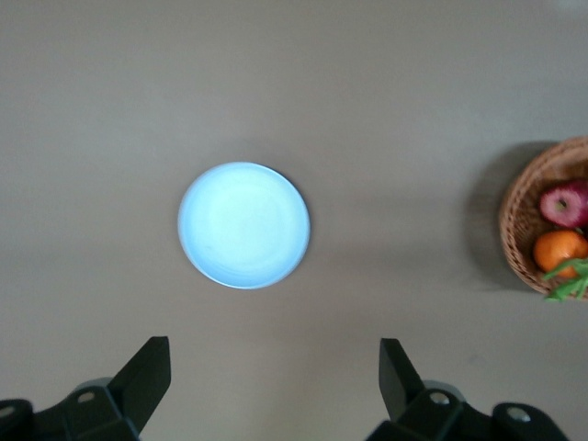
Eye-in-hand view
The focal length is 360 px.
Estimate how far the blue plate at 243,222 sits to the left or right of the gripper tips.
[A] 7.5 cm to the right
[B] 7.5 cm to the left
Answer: [B]
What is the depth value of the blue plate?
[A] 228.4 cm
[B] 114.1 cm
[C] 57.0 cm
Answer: [C]
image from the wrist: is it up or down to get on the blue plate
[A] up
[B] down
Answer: [A]
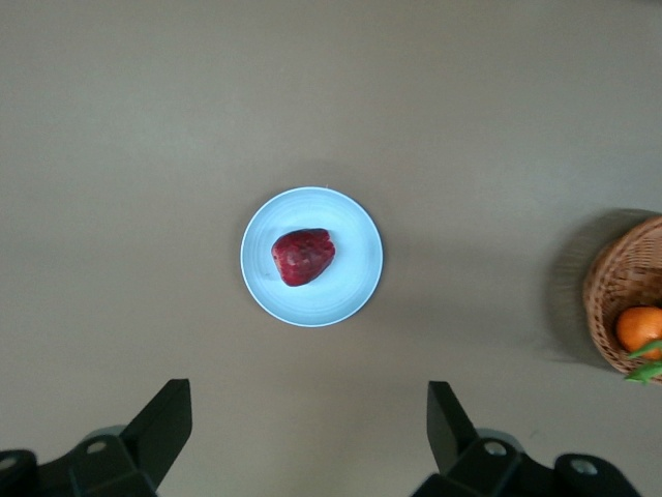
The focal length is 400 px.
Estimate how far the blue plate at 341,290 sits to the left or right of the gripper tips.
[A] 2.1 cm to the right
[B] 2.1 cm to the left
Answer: [A]
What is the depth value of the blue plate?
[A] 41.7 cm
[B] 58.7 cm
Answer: [B]
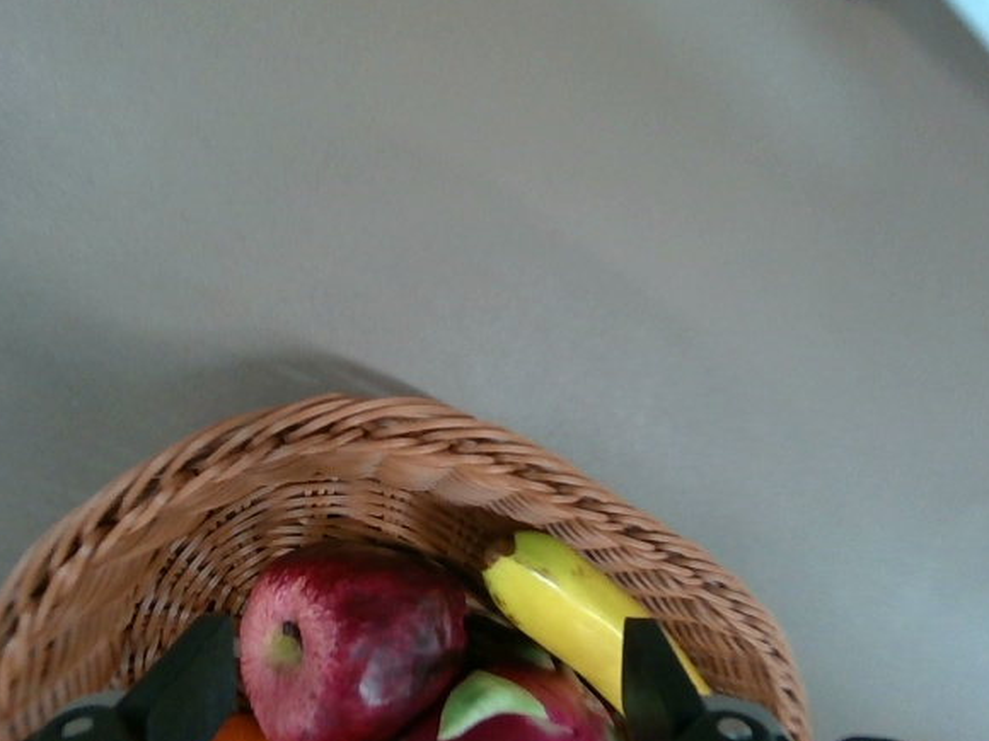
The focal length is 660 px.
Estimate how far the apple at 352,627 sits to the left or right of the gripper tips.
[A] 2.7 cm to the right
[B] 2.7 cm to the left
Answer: [B]
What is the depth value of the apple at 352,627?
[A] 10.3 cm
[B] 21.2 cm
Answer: [B]
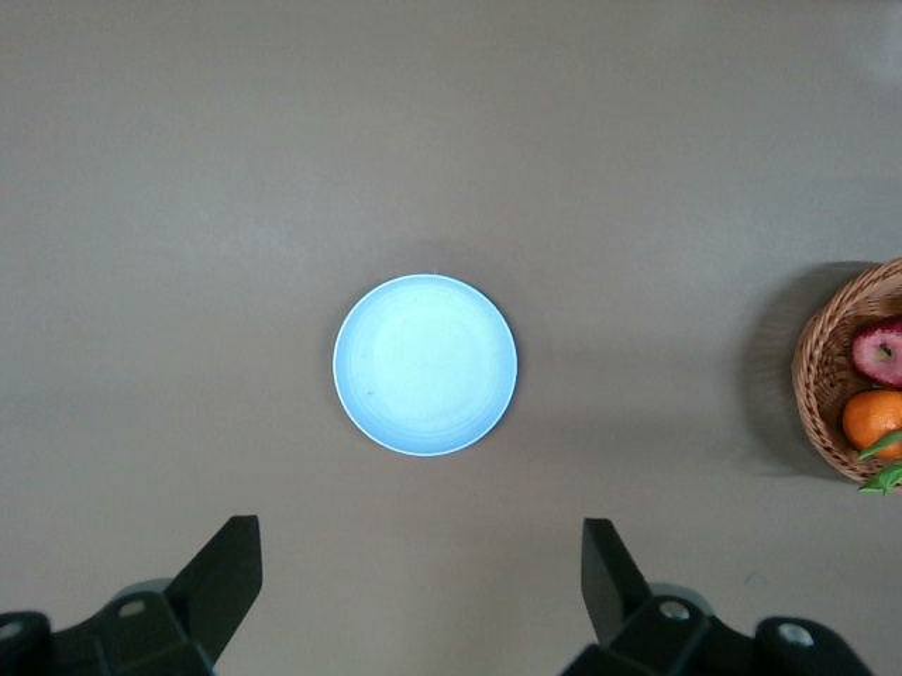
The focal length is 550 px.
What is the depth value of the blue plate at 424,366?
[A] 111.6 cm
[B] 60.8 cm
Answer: [B]
